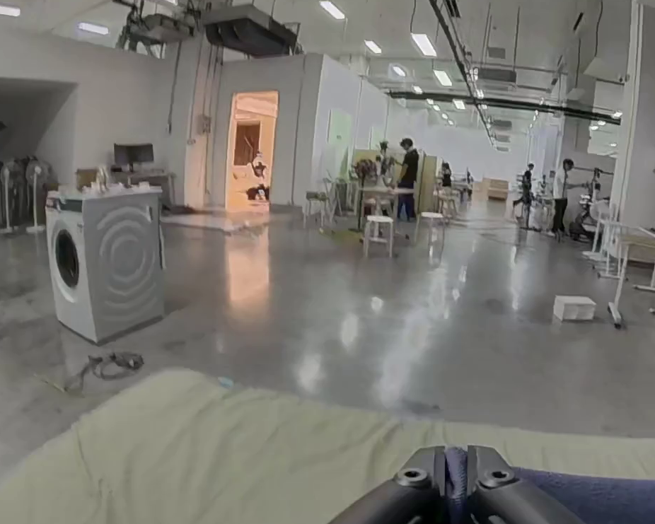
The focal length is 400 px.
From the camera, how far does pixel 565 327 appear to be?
255.9 centimetres

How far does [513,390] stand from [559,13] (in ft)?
23.365

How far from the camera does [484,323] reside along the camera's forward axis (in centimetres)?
269.9

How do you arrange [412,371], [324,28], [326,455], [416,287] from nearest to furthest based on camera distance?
[326,455] < [412,371] < [416,287] < [324,28]

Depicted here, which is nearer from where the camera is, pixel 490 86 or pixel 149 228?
pixel 149 228

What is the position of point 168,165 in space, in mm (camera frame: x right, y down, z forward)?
(-2937, -1683, 6984)

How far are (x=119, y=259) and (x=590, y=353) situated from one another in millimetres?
2964

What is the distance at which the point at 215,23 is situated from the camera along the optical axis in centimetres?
570.4

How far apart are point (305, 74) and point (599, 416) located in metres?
6.590

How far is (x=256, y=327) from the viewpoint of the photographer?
263.6cm

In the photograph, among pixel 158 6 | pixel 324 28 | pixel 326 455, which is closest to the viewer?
pixel 326 455

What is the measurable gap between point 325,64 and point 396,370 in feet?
18.960

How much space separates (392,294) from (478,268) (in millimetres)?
1422

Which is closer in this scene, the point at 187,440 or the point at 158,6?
the point at 187,440

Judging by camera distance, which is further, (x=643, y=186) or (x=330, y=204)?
(x=330, y=204)

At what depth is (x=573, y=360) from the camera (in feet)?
6.770

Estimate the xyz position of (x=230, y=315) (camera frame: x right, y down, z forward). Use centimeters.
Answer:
(-69.6, 36.3, 284.8)

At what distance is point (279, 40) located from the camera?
628.5cm

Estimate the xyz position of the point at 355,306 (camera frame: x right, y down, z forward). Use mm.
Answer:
(207, 338, 3071)

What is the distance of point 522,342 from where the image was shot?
2371 mm

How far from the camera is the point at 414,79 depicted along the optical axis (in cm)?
694.4

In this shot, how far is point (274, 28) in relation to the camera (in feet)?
19.948

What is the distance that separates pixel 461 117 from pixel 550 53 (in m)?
2.162
